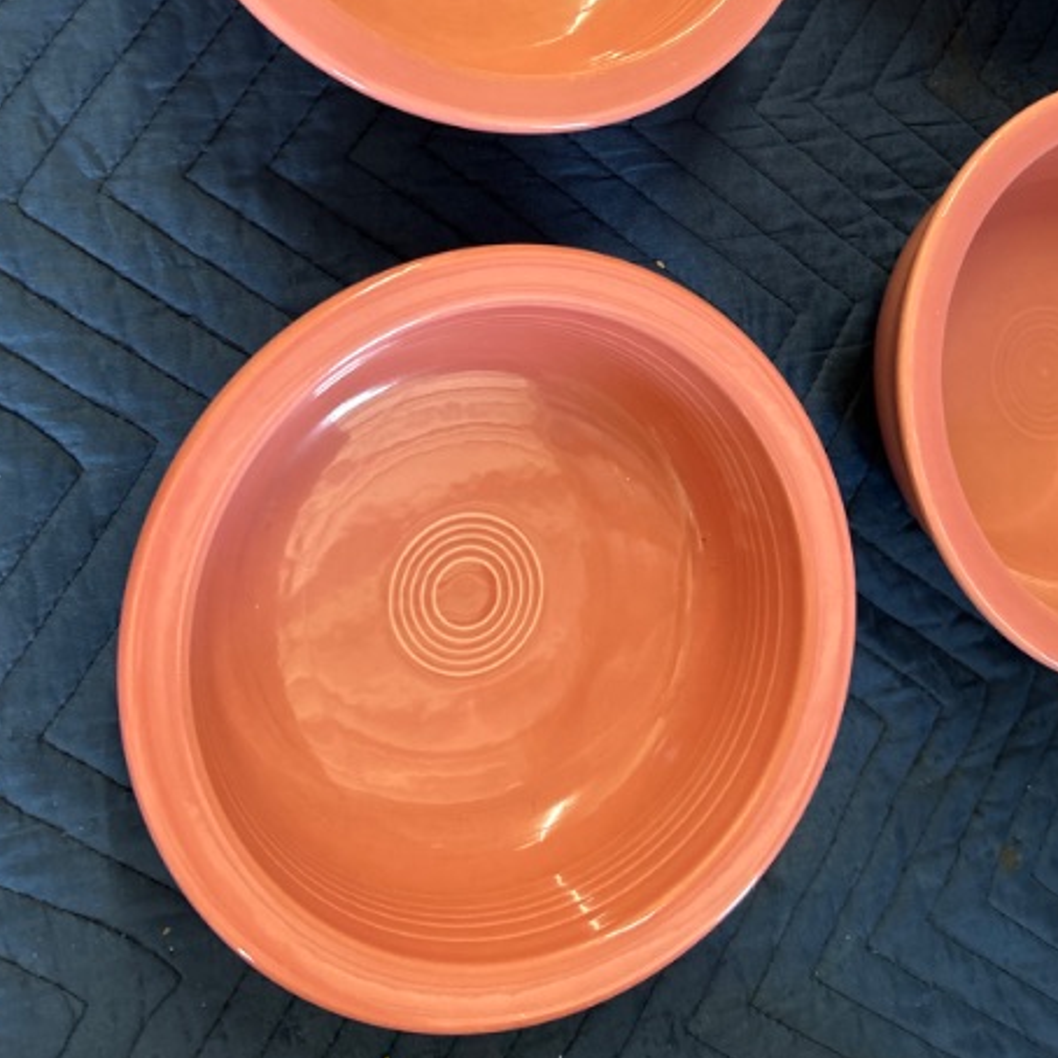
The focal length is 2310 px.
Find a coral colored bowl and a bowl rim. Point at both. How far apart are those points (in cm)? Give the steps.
Coral colored bowl: pixel (483, 639), depth ≈ 64.9 cm
Bowl rim: pixel (180, 581), depth ≈ 57.5 cm
Difference across the image ≈ 7.5 cm
Depth difference = 64.9 − 57.5 = 7.4 cm
Distance = √(difference across the image² + depth difference²) = √(7.5² + 7.4²) = 10.5 cm
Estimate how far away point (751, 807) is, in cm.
60.7
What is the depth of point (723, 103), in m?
0.707
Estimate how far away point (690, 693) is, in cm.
65.4
